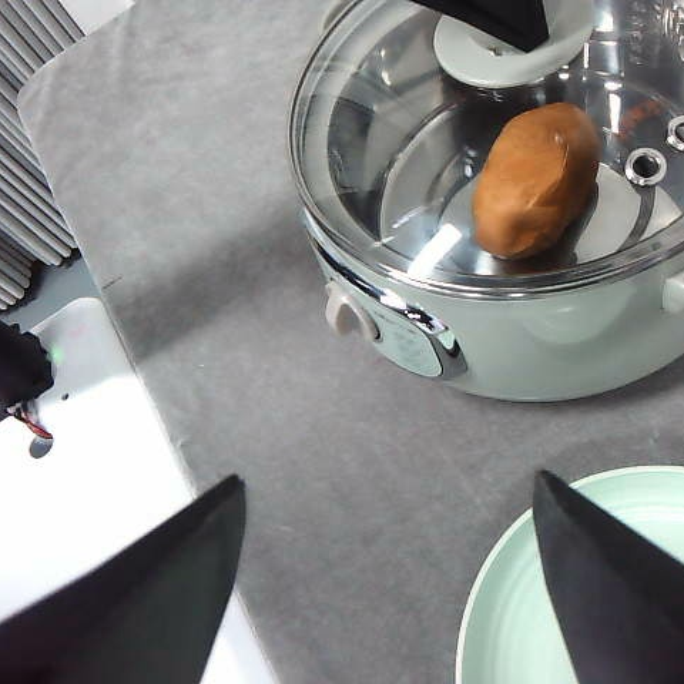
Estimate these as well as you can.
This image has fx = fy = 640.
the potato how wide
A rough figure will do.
63 mm

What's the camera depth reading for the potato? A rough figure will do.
328 mm

